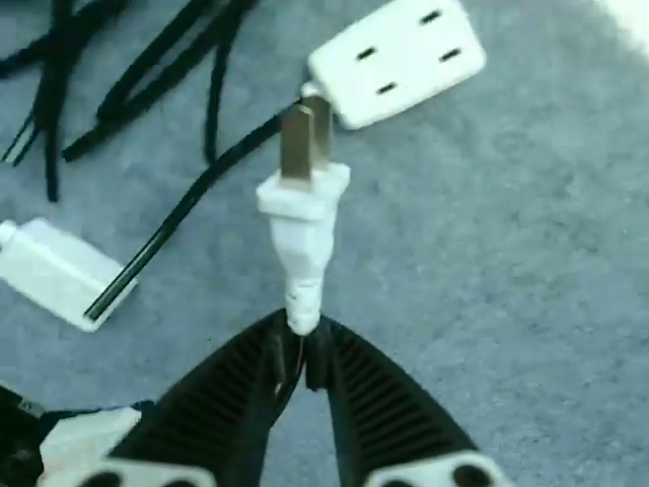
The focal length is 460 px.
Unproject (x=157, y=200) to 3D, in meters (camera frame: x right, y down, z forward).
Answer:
(-0.074, -0.018, 0.190)

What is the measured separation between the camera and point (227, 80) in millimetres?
164

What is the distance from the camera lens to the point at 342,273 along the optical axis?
20.1 cm

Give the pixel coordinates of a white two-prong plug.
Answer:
(305, 203)

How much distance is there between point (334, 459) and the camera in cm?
26.5

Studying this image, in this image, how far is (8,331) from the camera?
23.2 cm

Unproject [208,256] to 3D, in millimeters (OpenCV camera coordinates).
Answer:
(-56, 5, 201)

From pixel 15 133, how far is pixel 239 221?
9.3cm

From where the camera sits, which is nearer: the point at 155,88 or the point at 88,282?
the point at 155,88

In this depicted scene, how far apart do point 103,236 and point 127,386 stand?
0.299 ft

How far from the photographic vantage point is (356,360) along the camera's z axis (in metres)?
0.107

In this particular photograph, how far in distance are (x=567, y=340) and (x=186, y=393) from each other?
182mm

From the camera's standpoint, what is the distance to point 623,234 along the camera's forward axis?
184 mm

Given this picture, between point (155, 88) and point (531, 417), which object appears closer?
point (155, 88)

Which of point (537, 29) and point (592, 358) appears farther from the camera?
point (592, 358)

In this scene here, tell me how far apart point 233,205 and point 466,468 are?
5.48 inches

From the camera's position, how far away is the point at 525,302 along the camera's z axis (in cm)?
20.3

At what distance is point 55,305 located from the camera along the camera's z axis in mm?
199
